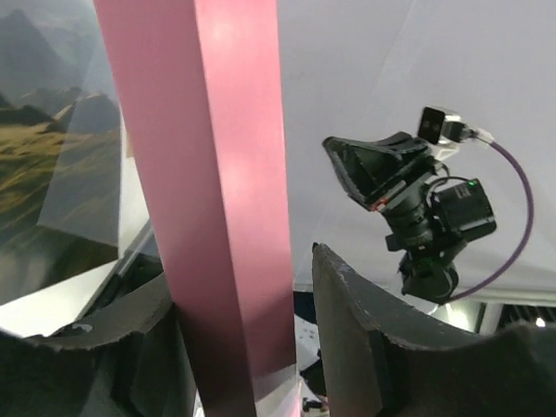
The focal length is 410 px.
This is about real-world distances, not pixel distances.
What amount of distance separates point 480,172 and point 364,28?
350 mm

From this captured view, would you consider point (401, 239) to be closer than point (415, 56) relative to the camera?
Yes

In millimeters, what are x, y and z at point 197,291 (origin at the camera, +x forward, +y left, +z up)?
(88, 17, -18)

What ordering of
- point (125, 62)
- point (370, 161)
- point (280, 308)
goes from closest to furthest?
1. point (125, 62)
2. point (280, 308)
3. point (370, 161)

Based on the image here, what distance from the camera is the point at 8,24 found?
15.23 inches

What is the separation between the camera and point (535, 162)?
2.489 ft

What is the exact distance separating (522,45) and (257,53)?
0.764m

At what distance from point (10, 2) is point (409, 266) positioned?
0.547m

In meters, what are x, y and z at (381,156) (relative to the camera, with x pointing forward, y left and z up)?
(0.469, -0.117, 0.059)

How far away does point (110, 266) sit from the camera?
0.583 metres

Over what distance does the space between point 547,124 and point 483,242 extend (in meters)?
0.261

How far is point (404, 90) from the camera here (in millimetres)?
737

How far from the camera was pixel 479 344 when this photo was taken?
4.0 cm

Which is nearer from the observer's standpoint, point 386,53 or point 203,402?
point 203,402

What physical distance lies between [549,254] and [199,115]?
3.177 feet

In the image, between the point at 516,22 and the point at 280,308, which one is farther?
the point at 516,22

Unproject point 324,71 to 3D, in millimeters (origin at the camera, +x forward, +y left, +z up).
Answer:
(743, -85, 249)

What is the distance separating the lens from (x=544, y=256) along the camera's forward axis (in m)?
0.849

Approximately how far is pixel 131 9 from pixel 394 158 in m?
0.441

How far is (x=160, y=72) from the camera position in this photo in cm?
6.3

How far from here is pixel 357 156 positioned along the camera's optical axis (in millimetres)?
461

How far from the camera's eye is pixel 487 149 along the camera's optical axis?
0.766 meters

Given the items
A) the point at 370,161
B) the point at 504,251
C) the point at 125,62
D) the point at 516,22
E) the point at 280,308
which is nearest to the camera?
the point at 125,62
